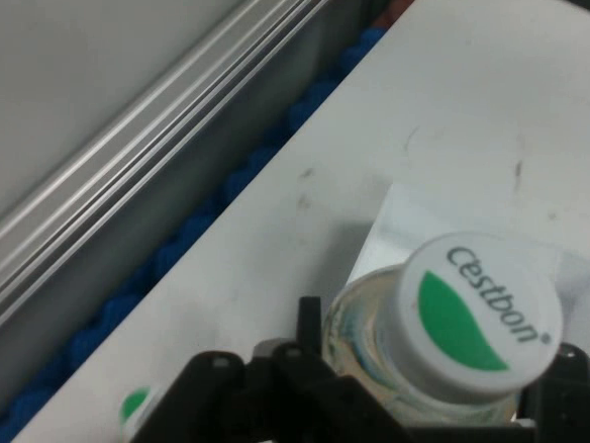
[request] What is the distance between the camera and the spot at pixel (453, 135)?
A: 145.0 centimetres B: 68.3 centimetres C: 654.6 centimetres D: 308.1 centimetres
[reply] B
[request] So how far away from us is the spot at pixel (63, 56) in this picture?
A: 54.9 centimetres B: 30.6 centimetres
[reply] A
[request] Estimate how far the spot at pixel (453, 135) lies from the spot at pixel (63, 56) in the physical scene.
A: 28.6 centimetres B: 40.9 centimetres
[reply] B
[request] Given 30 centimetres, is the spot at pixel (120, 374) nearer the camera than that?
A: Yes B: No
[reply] B
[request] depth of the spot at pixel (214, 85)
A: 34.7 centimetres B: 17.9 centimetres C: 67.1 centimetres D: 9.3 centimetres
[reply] C
